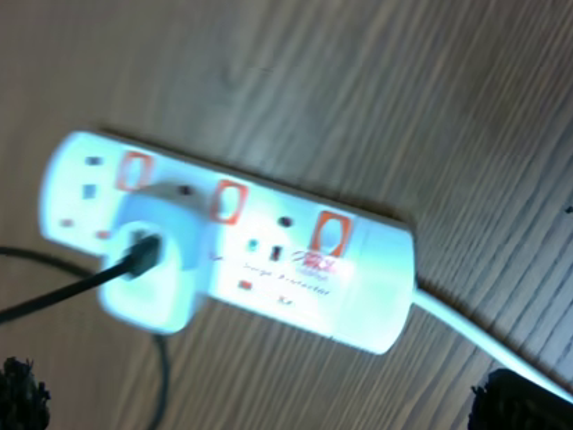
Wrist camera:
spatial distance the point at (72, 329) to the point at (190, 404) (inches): 4
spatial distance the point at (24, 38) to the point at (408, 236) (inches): 10
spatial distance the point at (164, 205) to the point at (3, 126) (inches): 6
